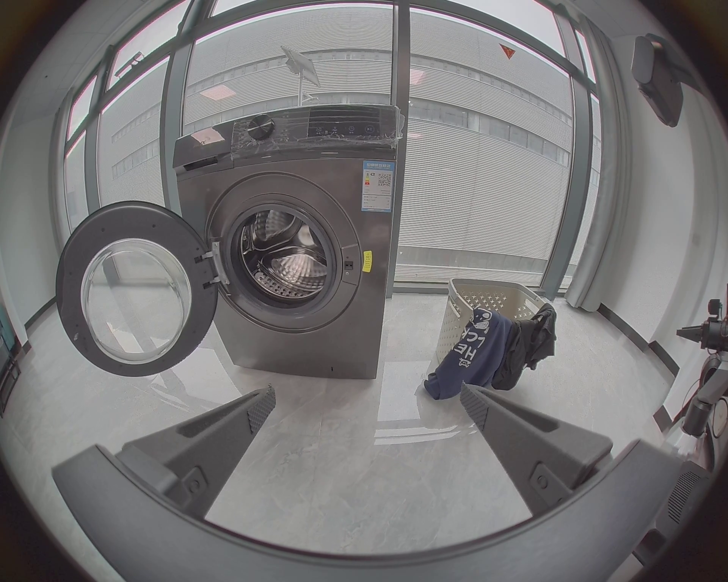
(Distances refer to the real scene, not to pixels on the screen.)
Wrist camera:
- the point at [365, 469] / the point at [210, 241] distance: 78.2 centimetres
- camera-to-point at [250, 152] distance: 35.0 centimetres
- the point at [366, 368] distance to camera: 67.7 centimetres
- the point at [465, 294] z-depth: 76.7 centimetres
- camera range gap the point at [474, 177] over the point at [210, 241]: 59.2 centimetres
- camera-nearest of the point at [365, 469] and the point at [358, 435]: the point at [365, 469]
